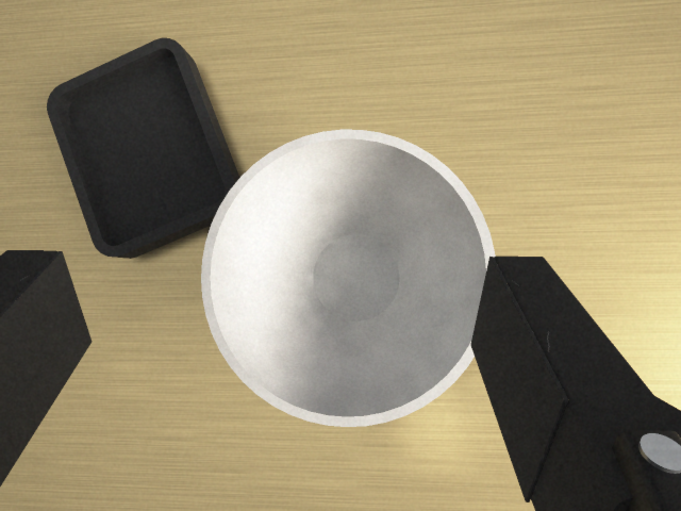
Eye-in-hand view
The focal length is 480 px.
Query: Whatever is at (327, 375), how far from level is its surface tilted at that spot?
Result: Approximately 61°
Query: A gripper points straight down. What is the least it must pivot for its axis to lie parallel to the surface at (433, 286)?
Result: Approximately 34°
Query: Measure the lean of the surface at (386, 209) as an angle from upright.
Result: Approximately 35°
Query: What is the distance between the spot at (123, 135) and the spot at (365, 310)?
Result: Approximately 136 mm
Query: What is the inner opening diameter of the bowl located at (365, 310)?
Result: Approximately 91 mm
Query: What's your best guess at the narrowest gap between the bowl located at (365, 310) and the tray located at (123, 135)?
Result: Approximately 27 mm
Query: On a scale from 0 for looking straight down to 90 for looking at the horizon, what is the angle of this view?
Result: Approximately 7°
